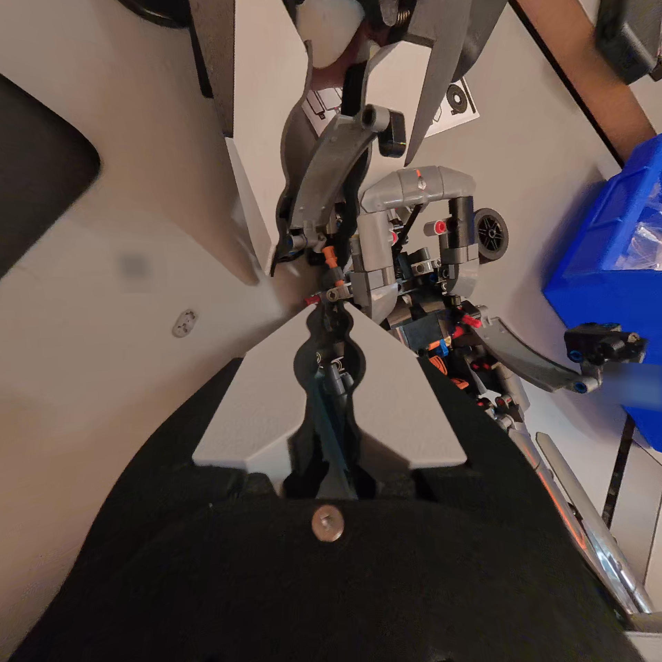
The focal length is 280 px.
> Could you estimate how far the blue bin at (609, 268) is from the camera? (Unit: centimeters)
21.5 cm
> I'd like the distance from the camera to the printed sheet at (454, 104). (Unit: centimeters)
23.3 cm
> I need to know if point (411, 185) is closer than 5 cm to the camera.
no
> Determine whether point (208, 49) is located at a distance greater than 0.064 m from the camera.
yes
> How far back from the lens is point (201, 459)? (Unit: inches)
2.5 in
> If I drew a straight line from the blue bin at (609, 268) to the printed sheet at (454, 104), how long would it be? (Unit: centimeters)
18.2 cm
